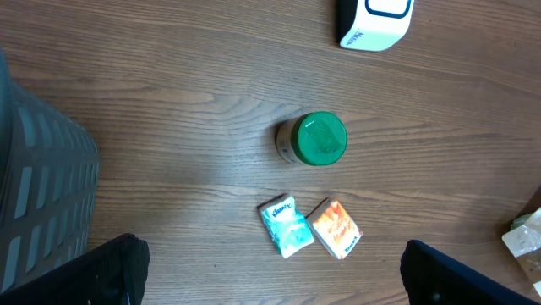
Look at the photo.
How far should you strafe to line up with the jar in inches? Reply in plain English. My estimate is 1.9 inches right.
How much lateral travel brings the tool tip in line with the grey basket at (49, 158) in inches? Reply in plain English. I'd say 5.5 inches left.
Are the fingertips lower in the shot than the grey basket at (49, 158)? Yes.
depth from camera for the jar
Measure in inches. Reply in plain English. 12.7 inches or so.
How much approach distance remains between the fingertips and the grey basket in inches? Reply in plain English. Approx. 3.2 inches.
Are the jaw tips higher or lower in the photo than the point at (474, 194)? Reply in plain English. In the photo, the jaw tips appear lower than the point at (474, 194).
